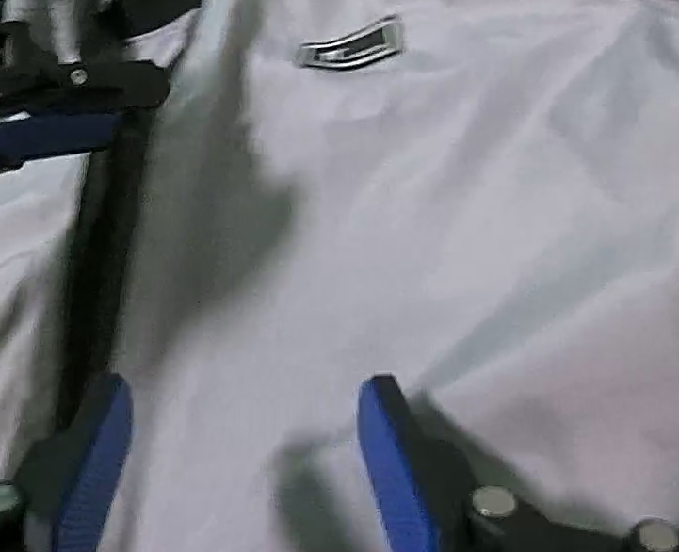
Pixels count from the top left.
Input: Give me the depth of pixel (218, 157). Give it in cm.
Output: About 23.7 cm.
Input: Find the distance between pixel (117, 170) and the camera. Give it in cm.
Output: About 25.4 cm.
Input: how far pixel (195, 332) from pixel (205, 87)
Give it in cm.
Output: About 11.8 cm.
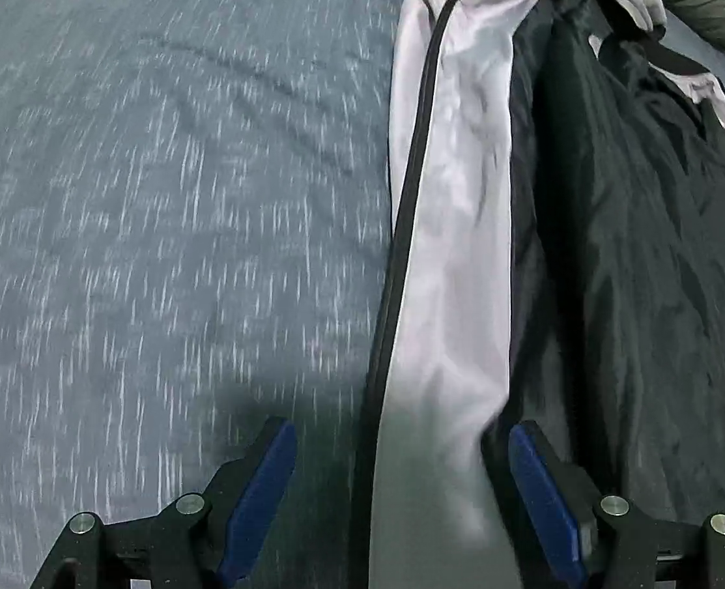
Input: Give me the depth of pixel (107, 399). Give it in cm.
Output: About 13.8 cm.
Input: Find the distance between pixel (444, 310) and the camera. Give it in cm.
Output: About 17.2 cm.
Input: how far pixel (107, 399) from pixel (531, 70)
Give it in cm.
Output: About 28.9 cm.
